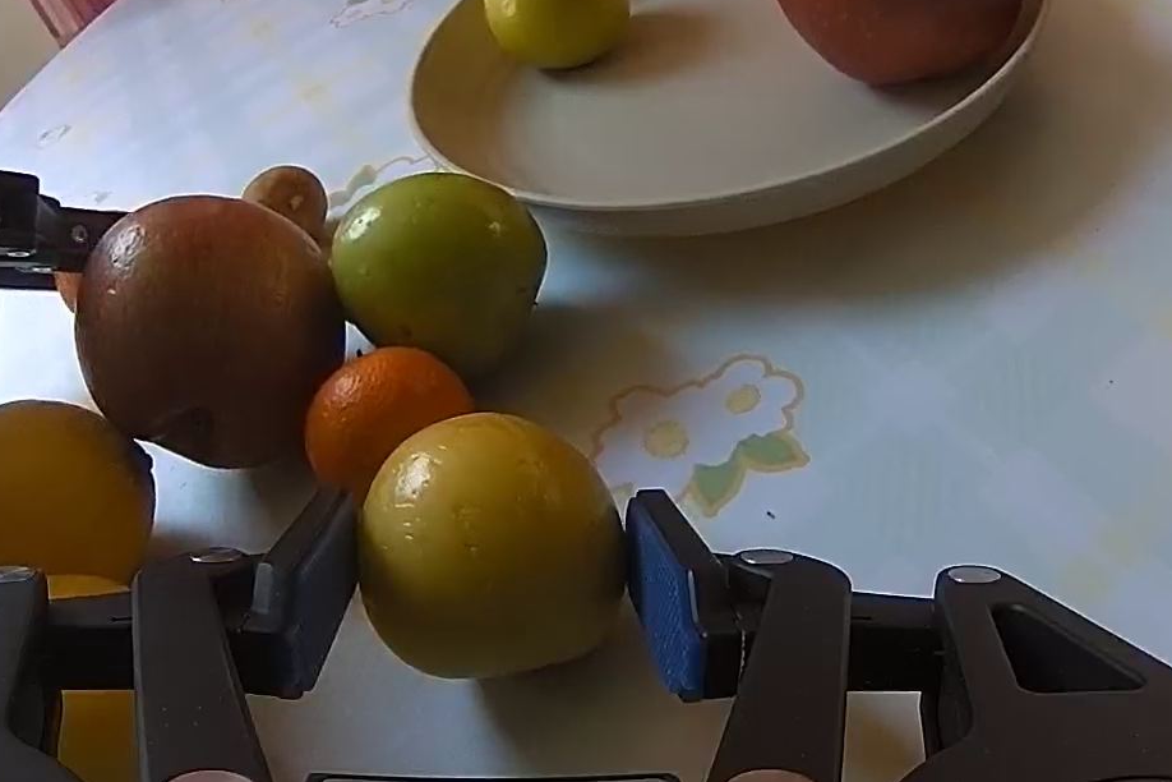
(1) is the yellow-green fruit located at column 489, row 530 over 8 centimeters wide
Reply YES or NO.
Solution: NO.
(2) From this vantage point, how far off is the beige plate located at column 710, row 128? [centimetres]
Solution: 25.9 centimeters.
